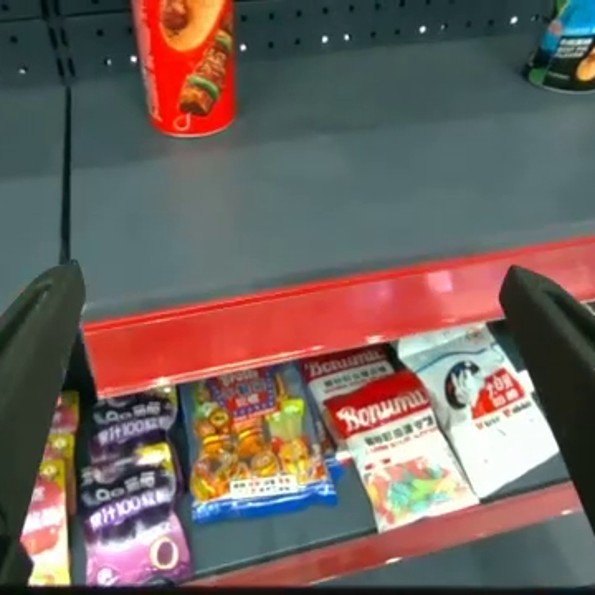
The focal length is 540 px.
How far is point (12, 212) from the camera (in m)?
0.331
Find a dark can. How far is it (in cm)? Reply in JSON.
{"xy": [571, 63], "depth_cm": 41.6}
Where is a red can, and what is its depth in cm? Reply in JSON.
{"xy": [184, 27], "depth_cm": 33.5}
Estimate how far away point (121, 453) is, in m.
0.632
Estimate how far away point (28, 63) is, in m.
0.454
